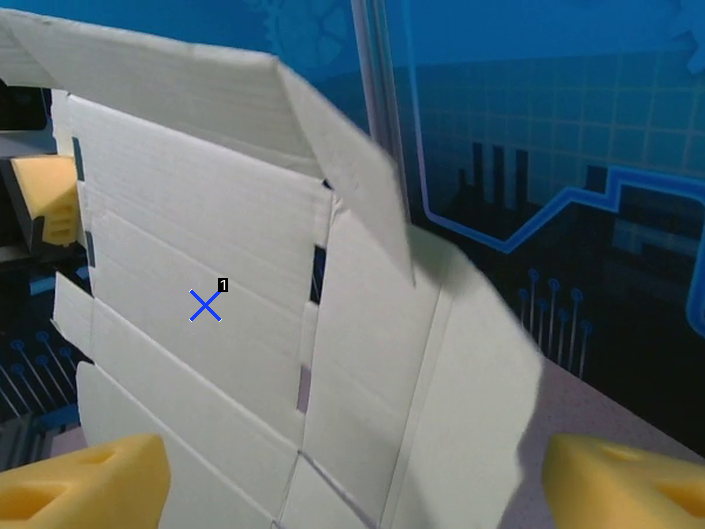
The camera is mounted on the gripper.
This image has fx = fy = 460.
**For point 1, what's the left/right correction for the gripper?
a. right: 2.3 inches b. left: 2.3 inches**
b. left: 2.3 inches

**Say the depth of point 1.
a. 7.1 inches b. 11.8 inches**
a. 7.1 inches

